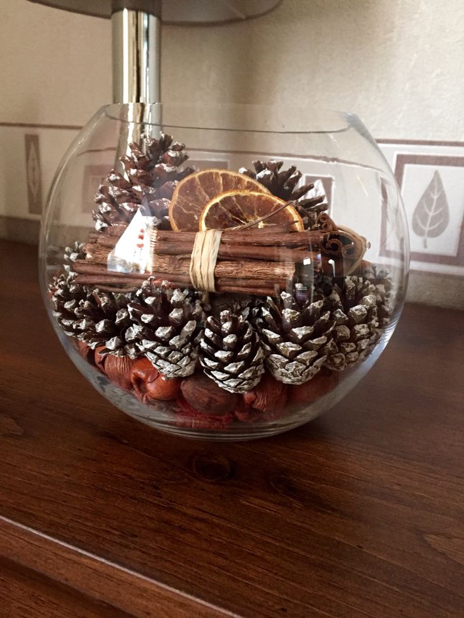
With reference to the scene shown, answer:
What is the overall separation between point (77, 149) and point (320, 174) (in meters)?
0.19

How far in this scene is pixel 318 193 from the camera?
1.42 ft

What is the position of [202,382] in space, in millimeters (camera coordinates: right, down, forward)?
(-19, 46, 327)

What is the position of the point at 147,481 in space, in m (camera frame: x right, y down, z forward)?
(-0.05, 0.11, 0.33)

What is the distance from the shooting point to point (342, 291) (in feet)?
1.04

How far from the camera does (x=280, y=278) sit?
0.30 metres

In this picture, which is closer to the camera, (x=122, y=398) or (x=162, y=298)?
(x=162, y=298)

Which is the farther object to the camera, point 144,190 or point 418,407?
point 418,407

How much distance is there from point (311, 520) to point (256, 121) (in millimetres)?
371

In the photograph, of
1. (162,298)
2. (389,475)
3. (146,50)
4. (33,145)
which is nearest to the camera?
(162,298)

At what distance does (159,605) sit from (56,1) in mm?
806

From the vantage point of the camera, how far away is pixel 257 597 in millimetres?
253

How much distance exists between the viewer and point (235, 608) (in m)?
0.25

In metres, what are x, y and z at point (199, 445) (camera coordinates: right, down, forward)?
(-0.02, 0.10, 0.38)

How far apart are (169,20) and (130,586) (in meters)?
0.79

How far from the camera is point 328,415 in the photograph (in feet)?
1.41

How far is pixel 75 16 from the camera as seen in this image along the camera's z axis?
931 mm

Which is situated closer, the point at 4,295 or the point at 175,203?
the point at 175,203

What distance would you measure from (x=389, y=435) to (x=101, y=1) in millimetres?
700

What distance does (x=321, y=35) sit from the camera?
0.74 m

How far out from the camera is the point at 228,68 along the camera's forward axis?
2.64 feet

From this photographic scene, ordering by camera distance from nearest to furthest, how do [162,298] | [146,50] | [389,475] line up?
1. [162,298]
2. [389,475]
3. [146,50]

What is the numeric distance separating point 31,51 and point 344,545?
1050mm
